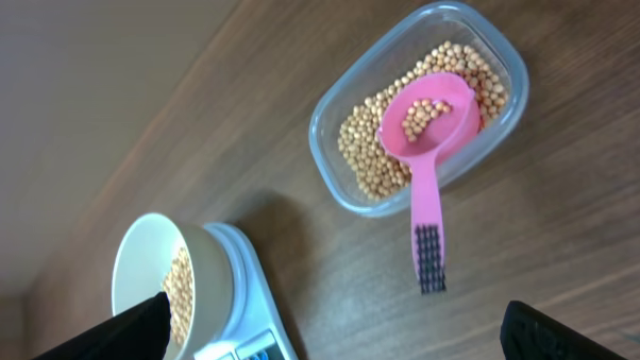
[request] How far ahead, along the approach direction, is the pink scoop seen at (426, 138) from the gripper fingers?
(a) 425 mm
(b) 204 mm
[reply] b
[request] Estimate the left/right move needed to align the gripper with the pink scoop seen at (426, 138).
(a) 73 mm left
(b) 73 mm right
[reply] b
